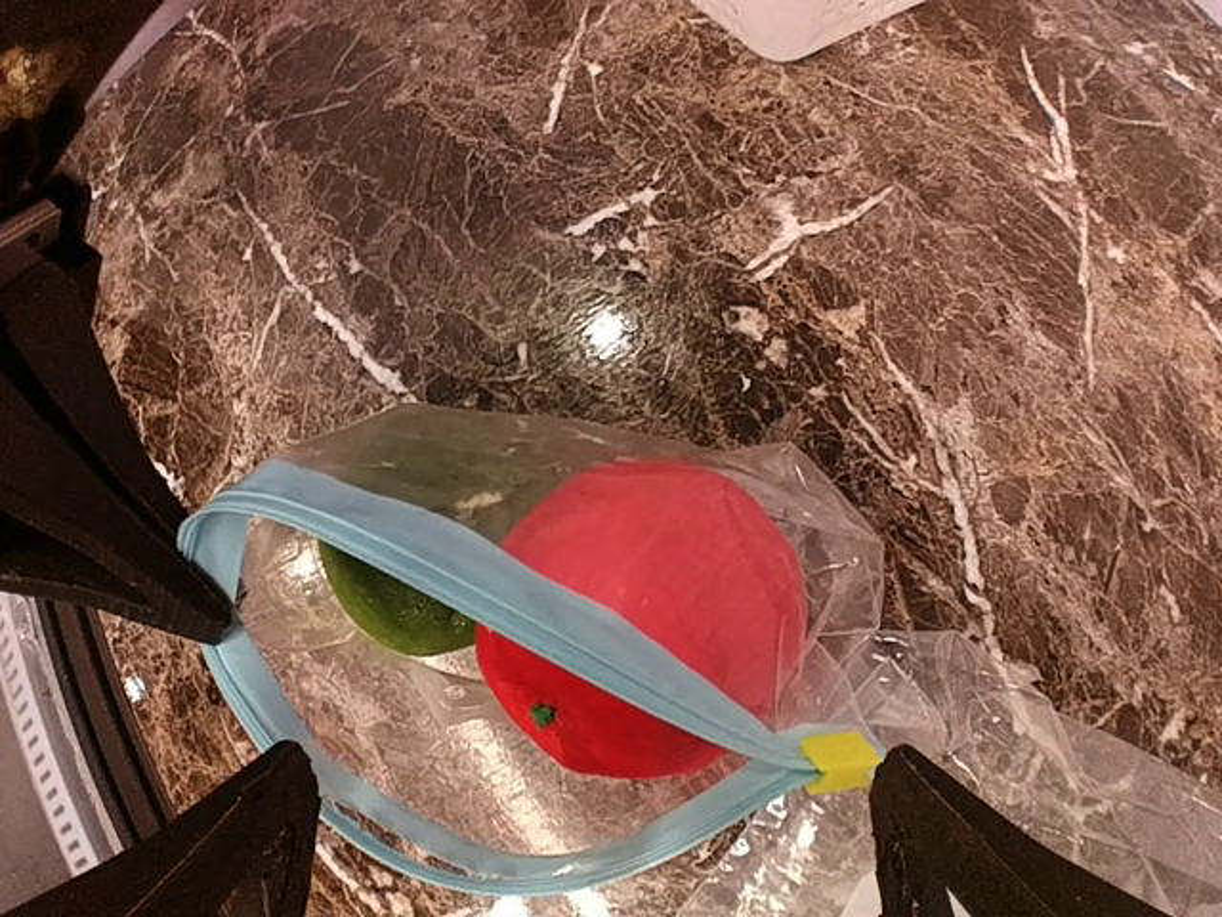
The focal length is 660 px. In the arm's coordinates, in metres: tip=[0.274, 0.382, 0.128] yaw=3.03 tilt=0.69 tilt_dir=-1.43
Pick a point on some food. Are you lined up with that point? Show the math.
Food: pixel (409, 621)
Going straight down, the gripper lands at: (628, 748)
Offset right in the image ≈ -0.062 m
Offset up in the image ≈ 0.024 m
Image right, in the arm's axes = (cos(yaw), sin(yaw)) = (cos(3.03), sin(3.03)) = (-0.994, 0.111)
Image up, in the arm's axes = (-sin(yaw), cos(yaw)) = (-0.111, -0.994)
Move = offset right × image right + offset up × image up = -0.062 × (-0.994, 0.111) + 0.024 × (-0.111, -0.994) = (0.059, -0.031) m
Goal = tip + move = (0.274, 0.382) + (0.059, -0.031) = (0.333, 0.351) m
Length of the move = √(0.059² + (-0.031)²) = 0.067 m
Lined up (within 0.02 m)? 0.067 ≥ 0.02, so no
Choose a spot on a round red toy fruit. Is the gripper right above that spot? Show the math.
Round red toy fruit: pixel (663, 543)
Going straight down, the gripper lands at: (628, 748)
Offset right in the image ≈ 0.008 m
Offset up in the image ≈ 0.041 m
Image right, in the arm's axes = (cos(yaw), sin(yaw)) = (cos(3.03), sin(3.03)) = (-0.994, 0.111)
Image up, in the arm's axes = (-sin(yaw), cos(yaw)) = (-0.111, -0.994)
Move = offset right × image right + offset up × image up = 0.008 × (-0.994, 0.111) + 0.041 × (-0.111, -0.994) = (-0.013, -0.040) m
Goal = tip + move = (0.274, 0.382) + (-0.013, -0.040) = (0.261, 0.342) m
Length of the move = √((-0.013)² + (-0.040)²) = 0.042 m
Lined up (within 0.02 m)? 0.042 ≥ 0.02, so no
